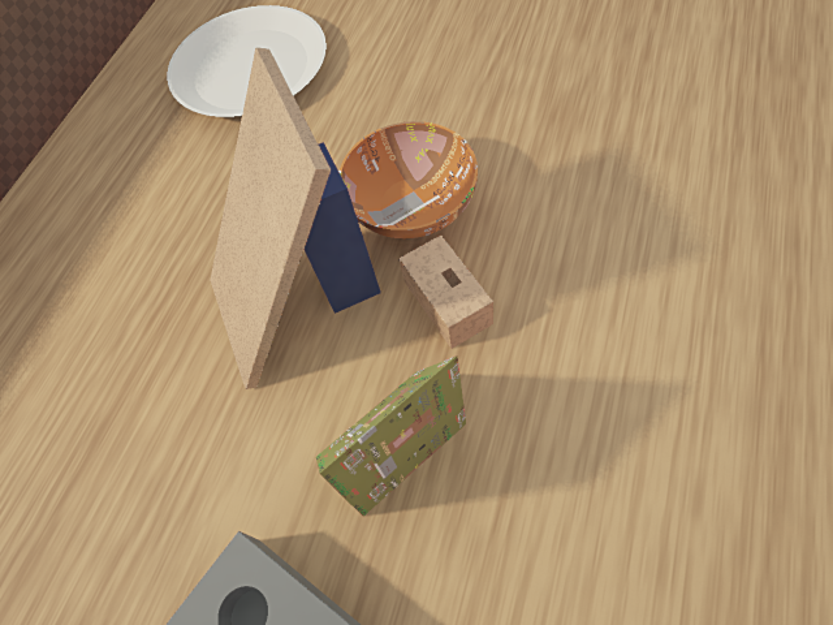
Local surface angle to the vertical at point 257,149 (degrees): 31
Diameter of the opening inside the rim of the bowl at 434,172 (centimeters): 10.9
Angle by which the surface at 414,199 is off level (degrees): 0
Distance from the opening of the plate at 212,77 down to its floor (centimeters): 1.3
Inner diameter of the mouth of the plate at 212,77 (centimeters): 15.8
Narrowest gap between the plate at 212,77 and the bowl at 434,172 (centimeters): 11.9
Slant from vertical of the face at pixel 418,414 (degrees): 0
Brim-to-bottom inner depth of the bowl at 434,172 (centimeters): 3.8
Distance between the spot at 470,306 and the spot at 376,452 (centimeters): 13.7
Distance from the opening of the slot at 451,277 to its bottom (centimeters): 1.4
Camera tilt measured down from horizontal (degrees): 61
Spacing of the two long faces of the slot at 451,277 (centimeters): 0.9
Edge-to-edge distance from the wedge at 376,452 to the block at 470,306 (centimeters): 3.2
